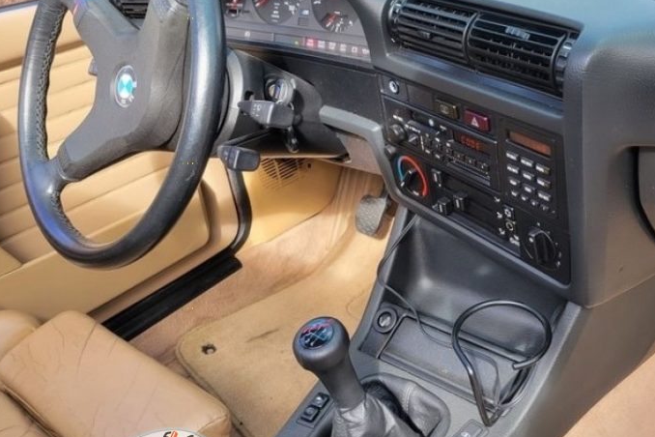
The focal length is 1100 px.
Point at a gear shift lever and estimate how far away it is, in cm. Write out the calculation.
Position in the image: (329, 359)
Opposite edges: (309, 321), (355, 406)
Size in the image = sqrt((355 - 309)^2 + (406 - 321)^2) = 97 px
Real size ≈ 9.7 cm
Distance from the camera = focal length * real size / size in the image = 1100 * 9.7 / 97 = 110.0 cm
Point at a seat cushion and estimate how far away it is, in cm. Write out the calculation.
Position in the image: (104, 388)
Opposite edges: (4, 357), (230, 428)
Size in the image = sqrt((230 - 4)^2 + (428 - 357)^2) = 237 px
Real size ≈ 27.3 cm
Distance from the camera = focal length * real size / size in the image = 1100 * 27.3 / 237 = 126.7 cm
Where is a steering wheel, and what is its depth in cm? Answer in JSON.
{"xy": [126, 83], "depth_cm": 116.9}
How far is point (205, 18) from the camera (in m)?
1.072
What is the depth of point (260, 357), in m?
1.573
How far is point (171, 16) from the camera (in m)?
1.124
